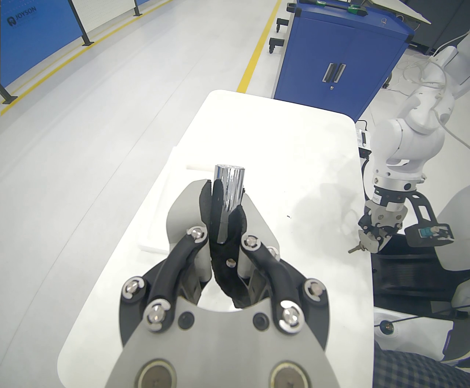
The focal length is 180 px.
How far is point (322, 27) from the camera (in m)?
0.847
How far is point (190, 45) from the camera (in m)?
2.368
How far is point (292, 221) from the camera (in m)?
0.460
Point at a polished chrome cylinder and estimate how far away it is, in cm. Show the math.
Pixel: (230, 175)
Endpoints: (223, 242), (230, 165)
Span in the image = sqrt((230 - 223)^2 + (242 - 165)^2) = 77 px
Real span: about 5.2 cm
Depth = focal length * real span / span in the image = 180 * 5.2 / 77 = 12.2 cm
